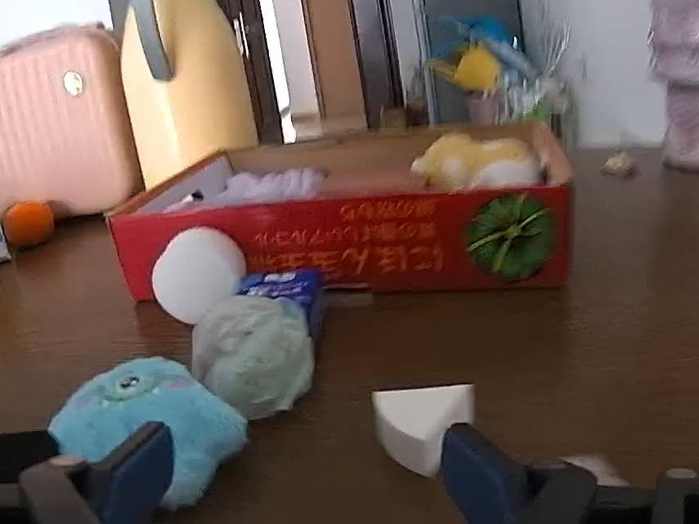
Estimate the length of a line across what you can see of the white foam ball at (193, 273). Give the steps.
True size ≈ 6.5 cm
Endpoints: (158, 301), (234, 242)
Size in pixels = √((234 − 158)² + (301 − 242)²) = 96 px
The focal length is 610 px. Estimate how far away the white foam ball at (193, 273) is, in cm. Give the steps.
Distance from the camera = focal length × true size / size in pixels = 610 × 6.5 / 96 = 41.3 cm
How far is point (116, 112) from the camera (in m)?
0.684
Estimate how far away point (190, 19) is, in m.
0.595
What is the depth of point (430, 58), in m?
2.917
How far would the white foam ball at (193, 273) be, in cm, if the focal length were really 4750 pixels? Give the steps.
Distance from the camera = focal length × true size / size in pixels = 4750 × 6.5 / 96 = 321.6 cm
